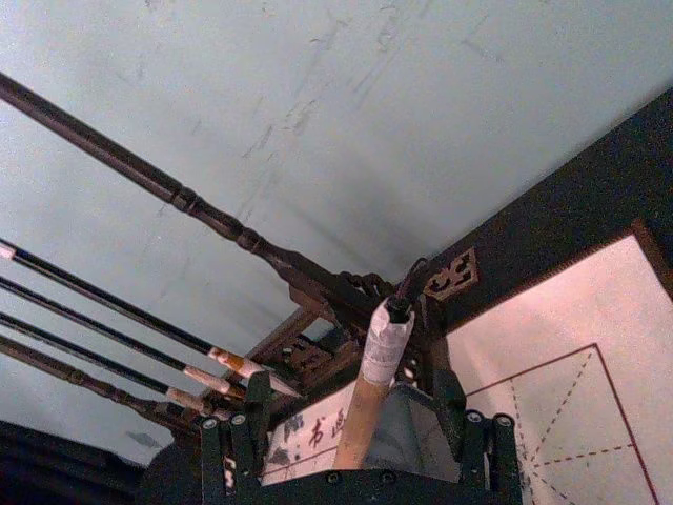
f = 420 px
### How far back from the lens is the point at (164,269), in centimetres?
It's roughly 44.6 cm from the lens.

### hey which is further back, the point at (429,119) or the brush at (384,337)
That's the point at (429,119).

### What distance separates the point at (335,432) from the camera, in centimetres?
Its depth is about 35.5 cm.

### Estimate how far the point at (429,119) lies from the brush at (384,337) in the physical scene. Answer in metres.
Roughly 0.201 m in a straight line.

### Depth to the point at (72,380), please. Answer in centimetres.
36.2 cm from the camera.

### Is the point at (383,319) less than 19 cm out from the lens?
Yes

